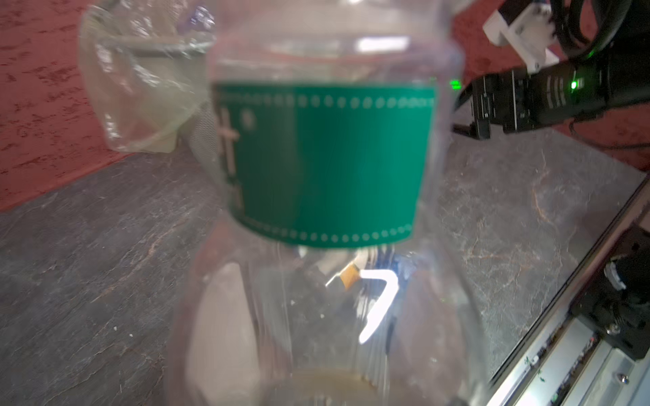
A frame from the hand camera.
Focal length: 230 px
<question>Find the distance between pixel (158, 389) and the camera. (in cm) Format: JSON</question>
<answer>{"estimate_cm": 28.6}</answer>
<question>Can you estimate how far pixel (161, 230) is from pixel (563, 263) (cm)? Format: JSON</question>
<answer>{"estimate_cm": 65.9}</answer>
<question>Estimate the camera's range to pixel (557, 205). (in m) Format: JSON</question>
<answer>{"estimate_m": 0.398}</answer>
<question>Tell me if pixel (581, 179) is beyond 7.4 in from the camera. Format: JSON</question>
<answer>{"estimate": true}</answer>
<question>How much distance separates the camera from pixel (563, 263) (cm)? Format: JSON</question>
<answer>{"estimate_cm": 34.4}</answer>
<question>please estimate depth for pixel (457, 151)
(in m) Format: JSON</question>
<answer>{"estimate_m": 0.484}</answer>
